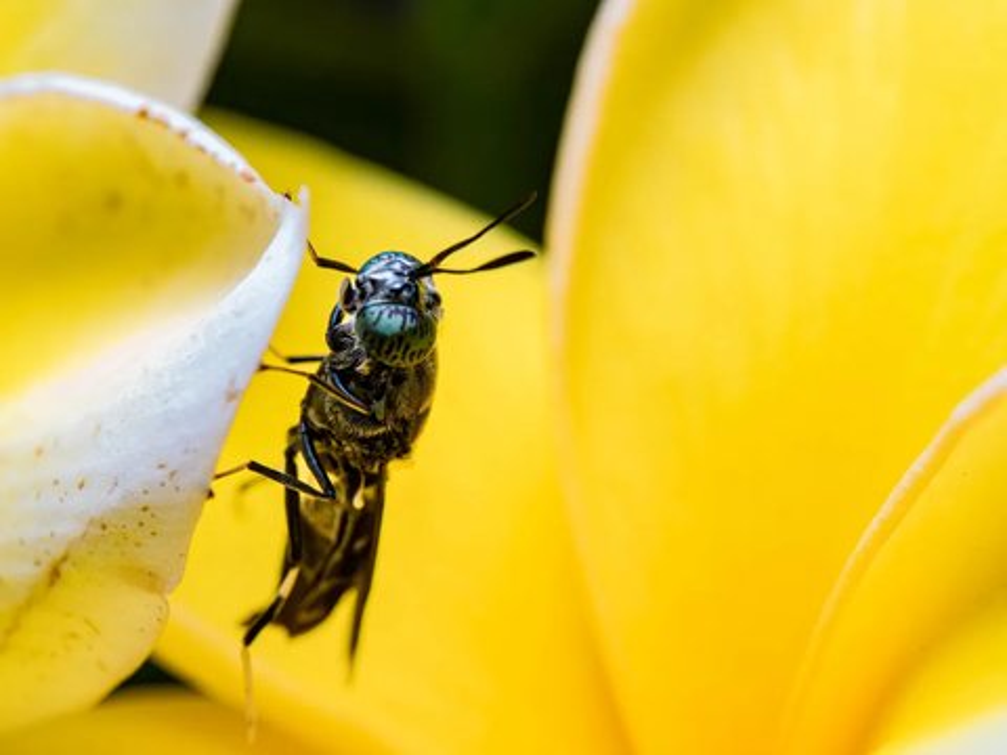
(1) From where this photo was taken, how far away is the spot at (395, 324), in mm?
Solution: Looks like 105 mm.
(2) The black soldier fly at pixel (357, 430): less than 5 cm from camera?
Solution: no
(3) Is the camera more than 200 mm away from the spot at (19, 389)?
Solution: no
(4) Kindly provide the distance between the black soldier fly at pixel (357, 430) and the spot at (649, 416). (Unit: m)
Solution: My estimate is 0.013 m.
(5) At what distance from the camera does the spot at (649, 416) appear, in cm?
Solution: I'd say 11.4 cm.
